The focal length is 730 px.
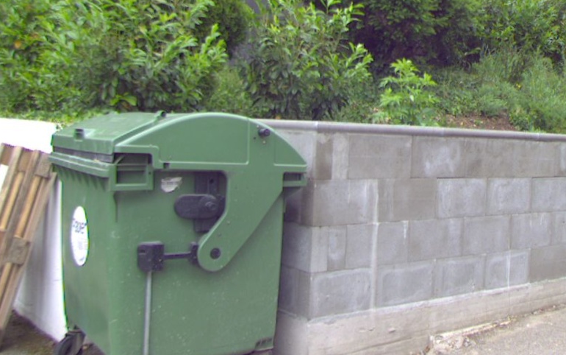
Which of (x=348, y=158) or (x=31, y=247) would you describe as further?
(x=31, y=247)

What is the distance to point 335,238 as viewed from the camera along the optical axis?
4.14 metres

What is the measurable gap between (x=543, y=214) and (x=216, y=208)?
2759 millimetres

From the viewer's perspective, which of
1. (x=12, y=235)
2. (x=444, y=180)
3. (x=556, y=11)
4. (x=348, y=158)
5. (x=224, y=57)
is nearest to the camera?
(x=348, y=158)

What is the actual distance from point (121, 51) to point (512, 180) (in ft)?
9.06

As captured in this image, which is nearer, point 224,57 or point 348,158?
point 348,158

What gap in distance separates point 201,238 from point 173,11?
89.9 inches

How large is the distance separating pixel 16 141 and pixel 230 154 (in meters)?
2.66

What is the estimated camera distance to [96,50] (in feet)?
16.3

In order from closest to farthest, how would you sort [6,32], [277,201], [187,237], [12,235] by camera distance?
[187,237]
[277,201]
[12,235]
[6,32]

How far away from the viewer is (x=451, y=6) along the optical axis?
7.22 metres

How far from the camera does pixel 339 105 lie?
5.88 m

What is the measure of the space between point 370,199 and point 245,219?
0.89 meters

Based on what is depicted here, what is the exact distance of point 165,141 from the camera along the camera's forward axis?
3.46 metres

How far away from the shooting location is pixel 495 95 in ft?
26.2

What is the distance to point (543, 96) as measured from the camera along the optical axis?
8.38 meters

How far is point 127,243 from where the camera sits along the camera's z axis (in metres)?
3.51

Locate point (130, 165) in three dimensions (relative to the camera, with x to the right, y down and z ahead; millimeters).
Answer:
(-686, -54, 3462)

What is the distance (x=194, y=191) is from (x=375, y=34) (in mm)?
4591

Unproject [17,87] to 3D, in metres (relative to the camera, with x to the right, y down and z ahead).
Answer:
(-2.60, -0.87, 7.60)

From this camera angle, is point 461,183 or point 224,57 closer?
point 461,183

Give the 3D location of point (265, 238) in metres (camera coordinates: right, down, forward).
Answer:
(-0.08, 0.31, 3.85)

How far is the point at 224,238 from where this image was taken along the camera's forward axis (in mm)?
3646
